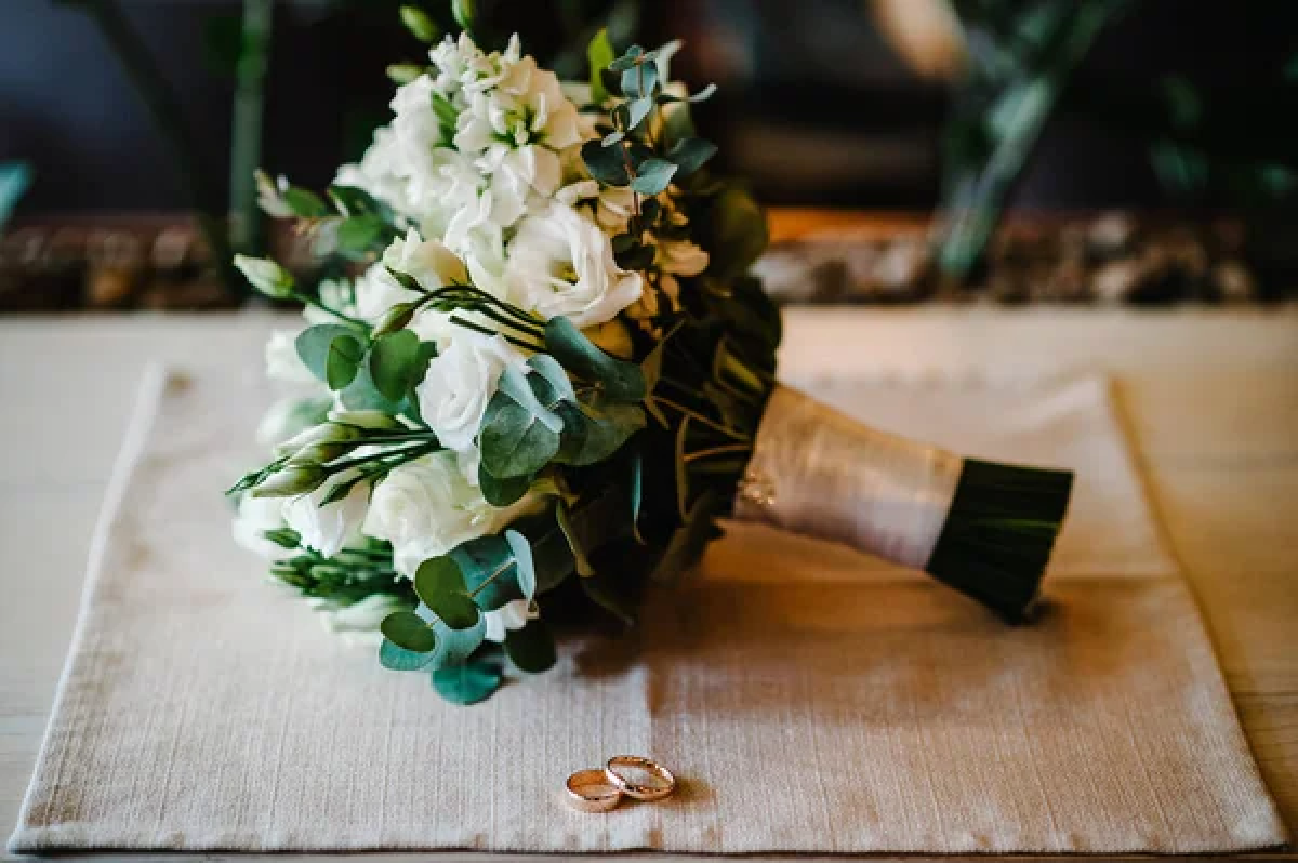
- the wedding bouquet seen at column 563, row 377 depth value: 63.7 centimetres
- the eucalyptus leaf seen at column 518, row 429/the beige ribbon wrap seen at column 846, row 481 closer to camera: the eucalyptus leaf
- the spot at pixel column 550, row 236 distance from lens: 66.2 centimetres
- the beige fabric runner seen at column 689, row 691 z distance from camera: 72.5 centimetres
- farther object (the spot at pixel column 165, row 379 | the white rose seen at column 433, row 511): the spot at pixel column 165, row 379
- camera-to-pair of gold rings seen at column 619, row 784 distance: 68.0 centimetres
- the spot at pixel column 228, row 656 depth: 73.6 centimetres
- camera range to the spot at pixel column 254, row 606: 76.0 centimetres
